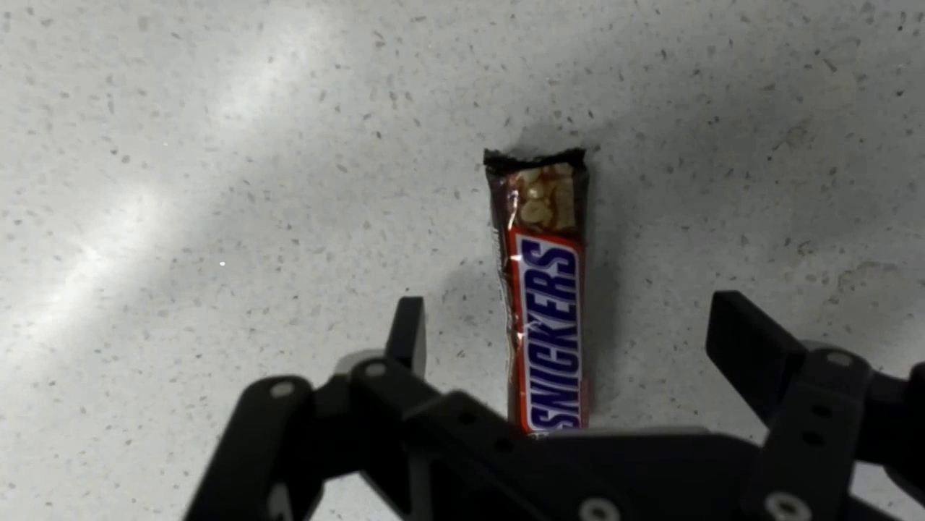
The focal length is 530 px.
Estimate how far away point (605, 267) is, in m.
0.198
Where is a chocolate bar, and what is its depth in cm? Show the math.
Pixel: (538, 187)
Edge pixels: (502, 292), (583, 284)
Span in pixels = √((583 - 502)² + (292 - 284)²) = 81 px
True span ≈ 2.8 cm
Depth = focal length · true span / span in pixels = 530 · 2.8 / 81 = 18.3 cm
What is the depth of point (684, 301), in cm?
20.2
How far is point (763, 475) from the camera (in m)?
0.074
